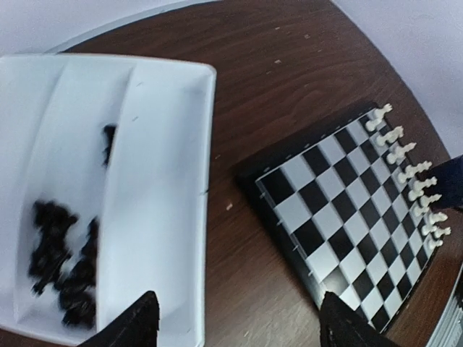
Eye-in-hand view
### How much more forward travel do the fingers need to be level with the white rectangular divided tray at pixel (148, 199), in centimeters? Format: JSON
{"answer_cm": 12.9}

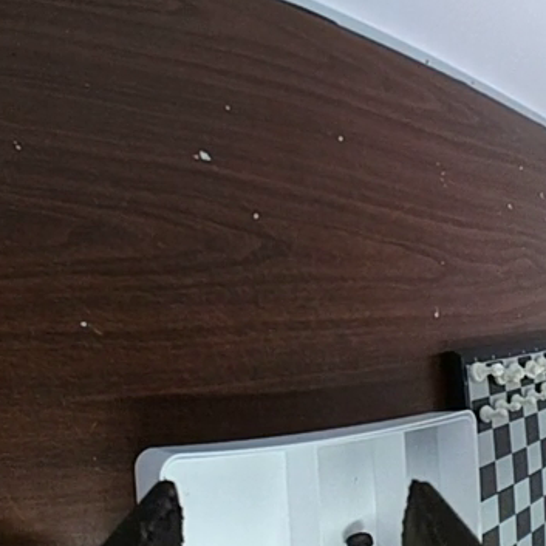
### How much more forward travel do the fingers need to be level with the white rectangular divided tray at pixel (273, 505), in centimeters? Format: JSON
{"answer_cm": 14.4}

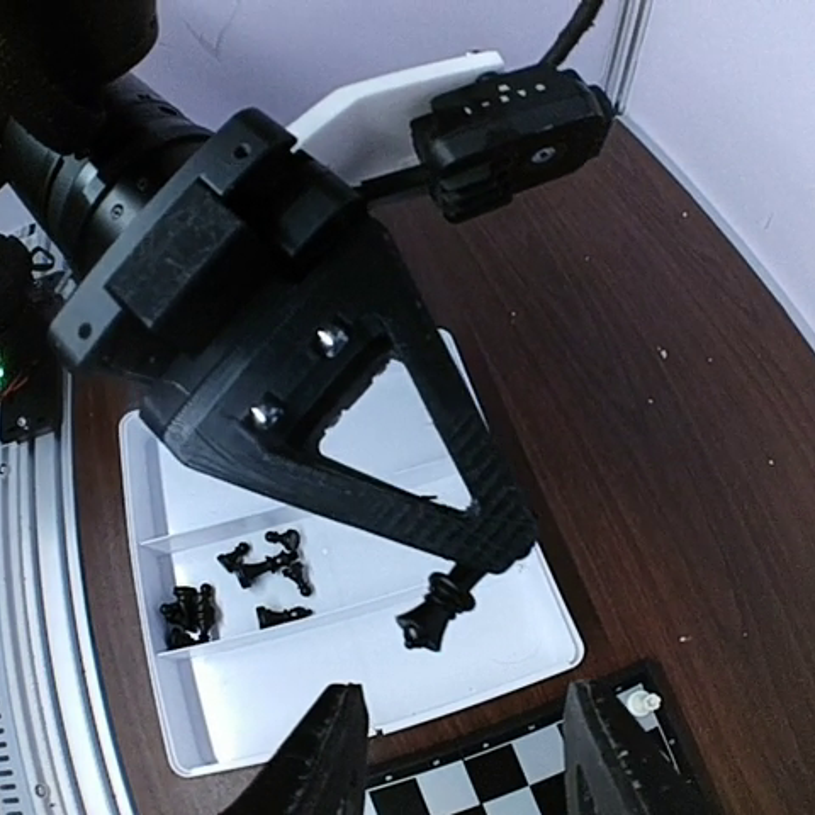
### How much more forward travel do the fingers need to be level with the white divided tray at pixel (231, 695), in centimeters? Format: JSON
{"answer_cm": 16.6}

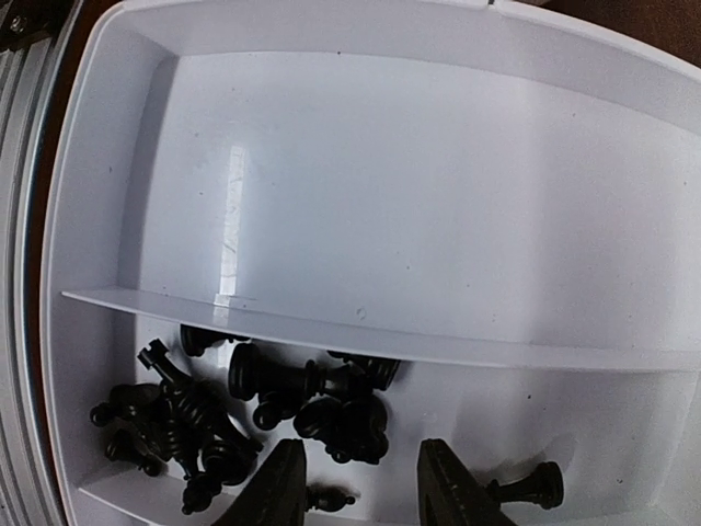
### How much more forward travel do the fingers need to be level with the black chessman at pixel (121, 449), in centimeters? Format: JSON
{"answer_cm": 1.4}

